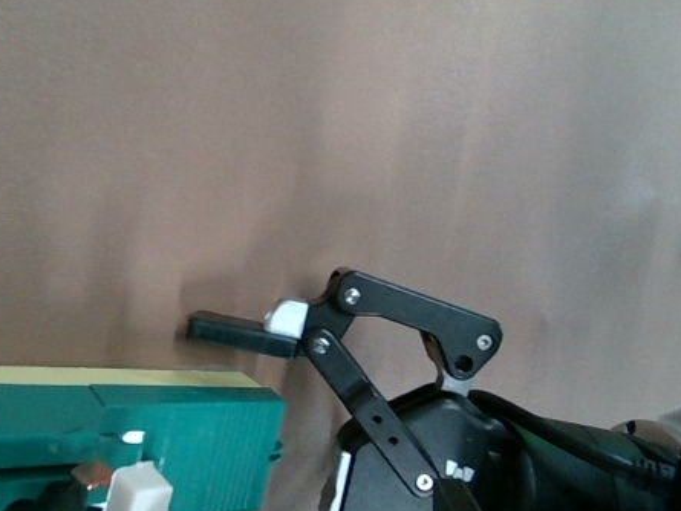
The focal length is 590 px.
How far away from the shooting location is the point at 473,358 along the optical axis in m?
0.193

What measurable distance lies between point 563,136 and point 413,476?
0.242m

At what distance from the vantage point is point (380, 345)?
0.913ft

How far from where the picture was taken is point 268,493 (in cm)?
24.8

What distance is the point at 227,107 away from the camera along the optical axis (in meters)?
0.205

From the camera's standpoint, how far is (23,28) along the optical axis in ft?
0.521

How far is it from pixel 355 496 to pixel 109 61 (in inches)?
5.93

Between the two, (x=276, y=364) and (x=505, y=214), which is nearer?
(x=276, y=364)

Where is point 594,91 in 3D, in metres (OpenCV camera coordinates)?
(0.150, -0.097, 0.364)

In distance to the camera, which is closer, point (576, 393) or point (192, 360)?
point (192, 360)

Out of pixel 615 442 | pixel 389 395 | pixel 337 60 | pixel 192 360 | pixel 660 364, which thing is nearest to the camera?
pixel 615 442

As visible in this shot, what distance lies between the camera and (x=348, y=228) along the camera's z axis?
252mm

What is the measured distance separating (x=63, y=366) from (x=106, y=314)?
21 millimetres

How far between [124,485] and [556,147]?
30.1 cm

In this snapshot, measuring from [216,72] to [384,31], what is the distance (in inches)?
3.22

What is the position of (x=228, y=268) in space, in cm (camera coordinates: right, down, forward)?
(-4.1, 0.5, 21.6)

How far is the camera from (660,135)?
434mm

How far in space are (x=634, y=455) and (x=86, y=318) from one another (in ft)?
0.570

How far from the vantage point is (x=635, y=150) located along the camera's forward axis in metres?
0.412

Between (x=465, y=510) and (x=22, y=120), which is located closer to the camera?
(x=465, y=510)

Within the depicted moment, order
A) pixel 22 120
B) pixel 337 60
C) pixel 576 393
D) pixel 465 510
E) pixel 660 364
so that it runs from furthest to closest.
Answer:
pixel 660 364, pixel 576 393, pixel 337 60, pixel 22 120, pixel 465 510

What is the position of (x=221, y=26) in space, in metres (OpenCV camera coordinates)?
(-0.040, -0.077, 0.198)

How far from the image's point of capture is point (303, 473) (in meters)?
0.260
